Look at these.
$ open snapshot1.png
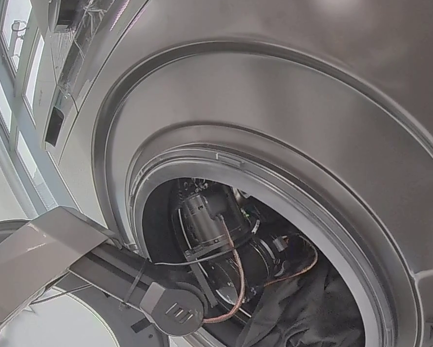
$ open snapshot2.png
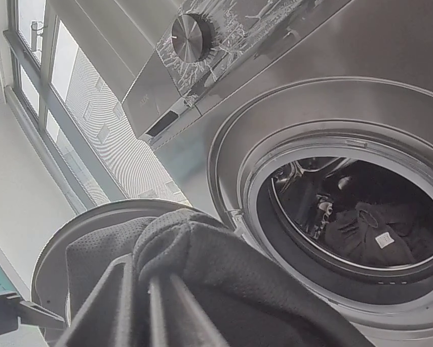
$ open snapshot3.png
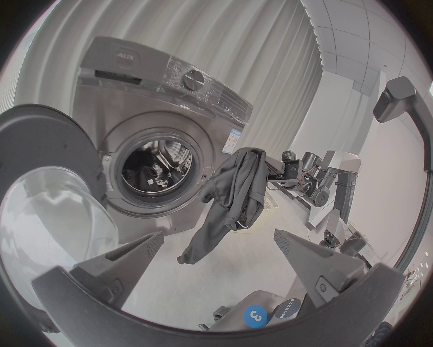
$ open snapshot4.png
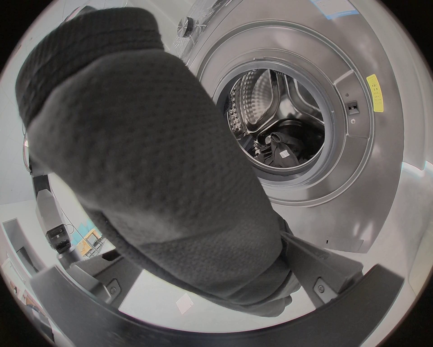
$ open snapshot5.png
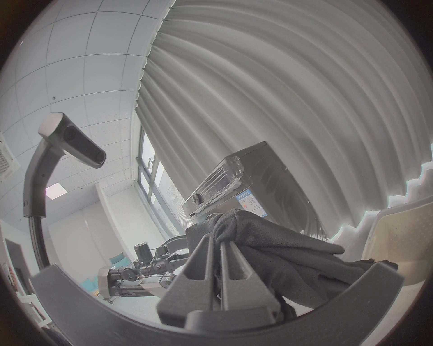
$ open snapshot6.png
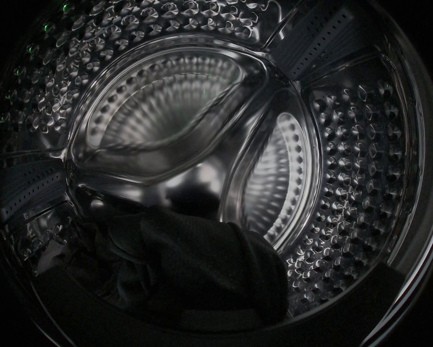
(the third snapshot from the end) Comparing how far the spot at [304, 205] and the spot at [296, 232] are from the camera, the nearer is the spot at [304, 205].
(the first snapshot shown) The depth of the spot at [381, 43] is 8.5 centimetres.
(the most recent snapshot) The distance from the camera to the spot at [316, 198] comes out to 19.7 centimetres.
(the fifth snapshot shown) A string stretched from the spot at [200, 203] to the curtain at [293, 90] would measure 81.2 centimetres.
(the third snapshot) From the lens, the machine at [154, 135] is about 30.9 centimetres away.
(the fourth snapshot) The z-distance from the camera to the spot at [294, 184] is 26.6 centimetres.
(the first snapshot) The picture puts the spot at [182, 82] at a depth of 16.9 centimetres.
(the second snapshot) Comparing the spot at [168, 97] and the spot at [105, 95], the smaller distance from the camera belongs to the spot at [168, 97].
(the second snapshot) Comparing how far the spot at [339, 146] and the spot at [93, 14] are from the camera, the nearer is the spot at [339, 146].
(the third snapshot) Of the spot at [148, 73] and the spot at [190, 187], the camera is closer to the spot at [148, 73].
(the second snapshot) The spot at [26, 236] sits 296.0 centimetres from the camera.
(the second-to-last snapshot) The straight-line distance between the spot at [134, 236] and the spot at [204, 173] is 356.1 centimetres.
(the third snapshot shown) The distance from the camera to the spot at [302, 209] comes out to 194.3 centimetres.
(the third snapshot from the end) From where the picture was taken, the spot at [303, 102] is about 33.3 centimetres away.
